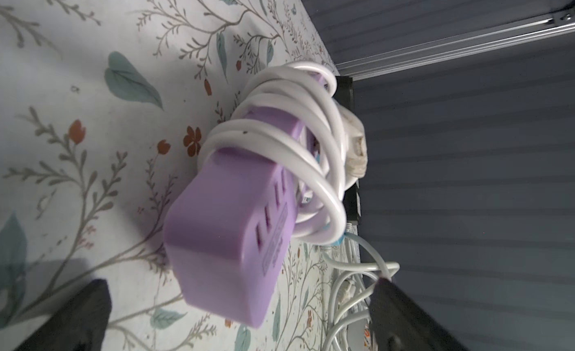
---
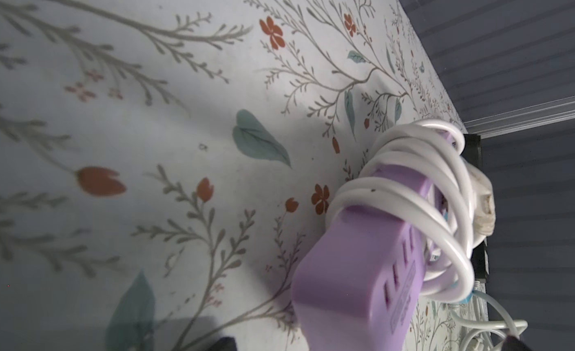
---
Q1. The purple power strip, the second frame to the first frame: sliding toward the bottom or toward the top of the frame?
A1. Toward the top.

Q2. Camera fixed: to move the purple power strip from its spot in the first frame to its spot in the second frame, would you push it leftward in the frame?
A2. No.

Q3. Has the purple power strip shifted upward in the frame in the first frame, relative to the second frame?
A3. Yes.

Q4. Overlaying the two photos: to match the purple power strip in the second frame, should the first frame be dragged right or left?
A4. Right.

